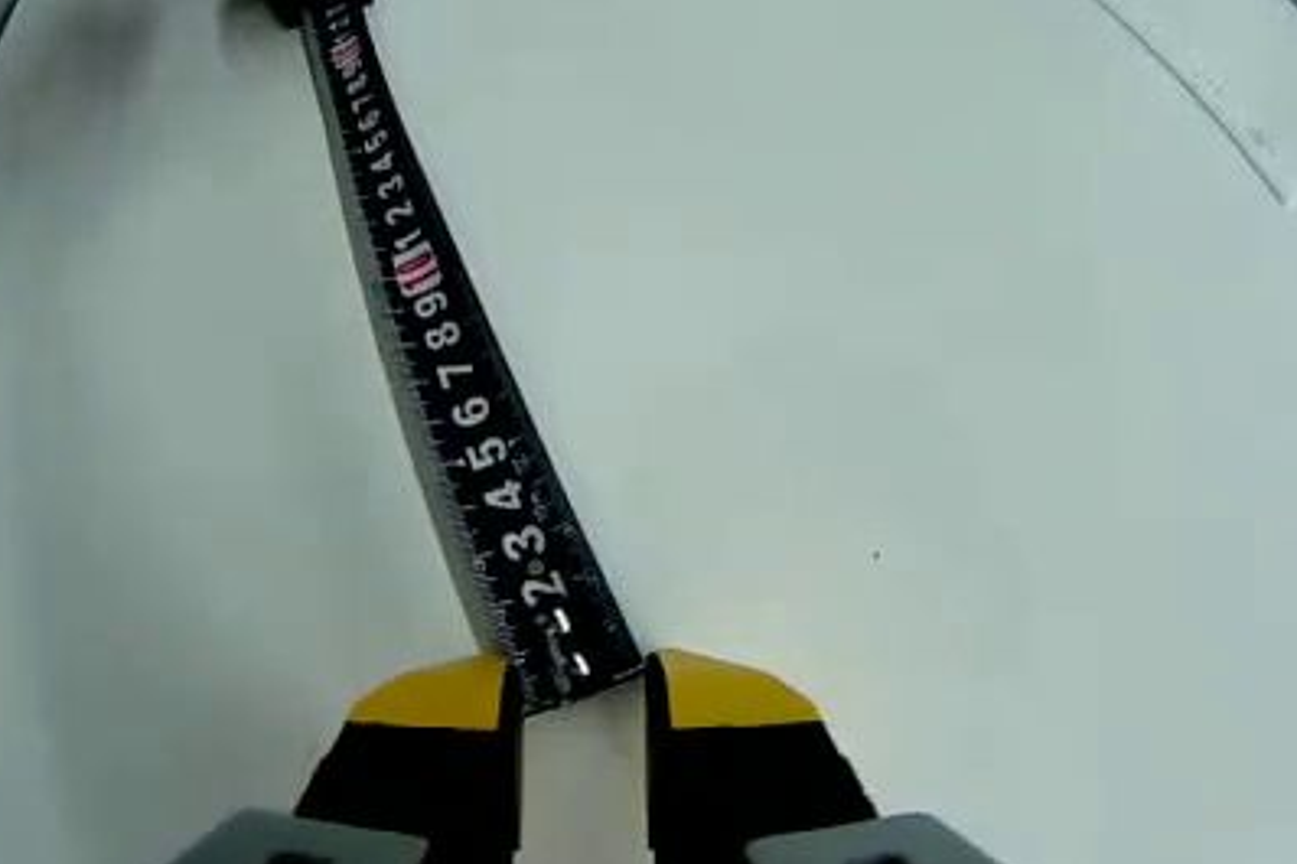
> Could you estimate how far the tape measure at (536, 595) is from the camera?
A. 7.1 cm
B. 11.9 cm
B
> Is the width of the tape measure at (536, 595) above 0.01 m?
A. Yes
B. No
A
